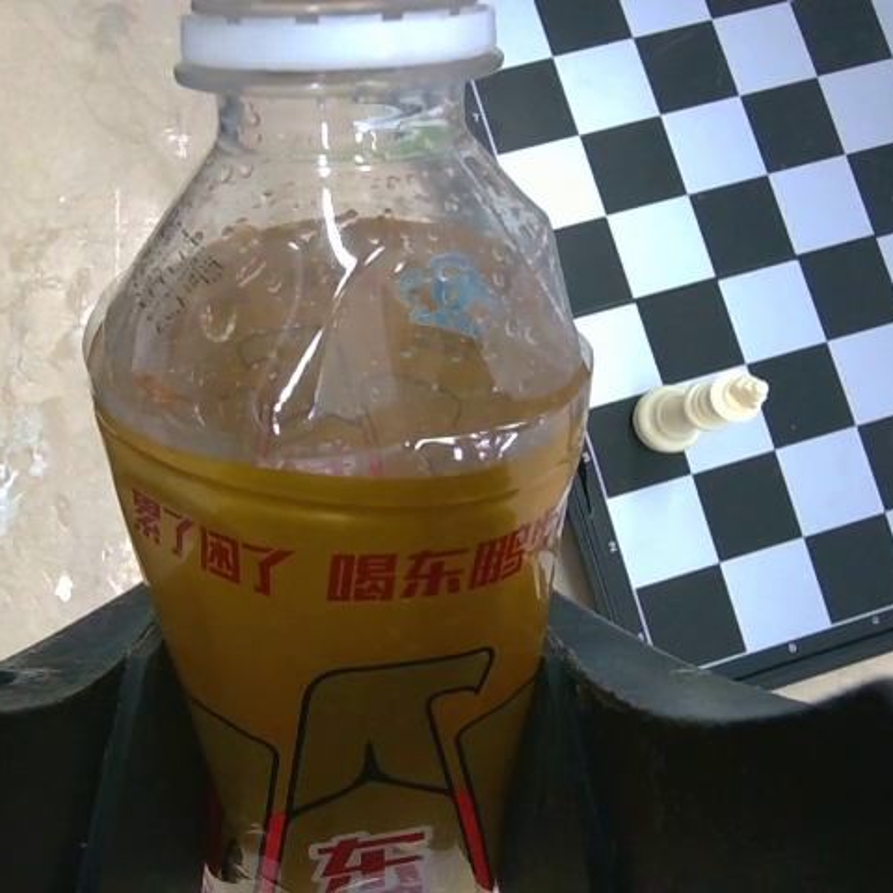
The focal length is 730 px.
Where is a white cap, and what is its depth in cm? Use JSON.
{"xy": [335, 39], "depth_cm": 5.9}
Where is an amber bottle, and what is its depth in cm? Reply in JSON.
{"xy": [341, 484], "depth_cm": 6.3}
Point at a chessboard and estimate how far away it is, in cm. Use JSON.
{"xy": [808, 222], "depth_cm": 29.4}
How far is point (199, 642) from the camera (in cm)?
7.8
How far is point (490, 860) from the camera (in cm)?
10.2
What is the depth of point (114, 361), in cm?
7.2
